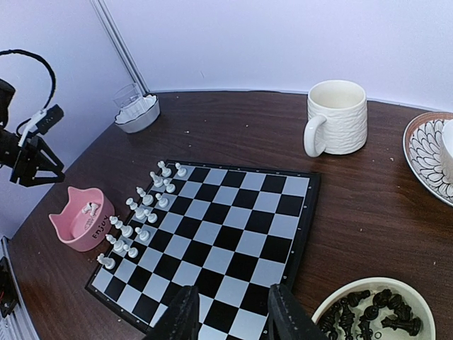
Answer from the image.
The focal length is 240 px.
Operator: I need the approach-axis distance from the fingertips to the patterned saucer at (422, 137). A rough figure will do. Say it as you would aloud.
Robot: twenty-three centimetres
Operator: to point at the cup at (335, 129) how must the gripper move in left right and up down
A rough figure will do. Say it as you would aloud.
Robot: right by fifteen centimetres, up by one centimetre
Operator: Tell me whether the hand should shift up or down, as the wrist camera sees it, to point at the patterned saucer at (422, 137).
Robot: up
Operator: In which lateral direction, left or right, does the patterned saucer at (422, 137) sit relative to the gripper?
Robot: right
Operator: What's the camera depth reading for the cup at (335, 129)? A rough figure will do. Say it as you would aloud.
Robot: thirty-two centimetres
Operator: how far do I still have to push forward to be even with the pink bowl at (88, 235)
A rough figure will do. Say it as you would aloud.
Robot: twenty-one centimetres
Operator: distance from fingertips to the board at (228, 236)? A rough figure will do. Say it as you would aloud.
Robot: twenty-one centimetres
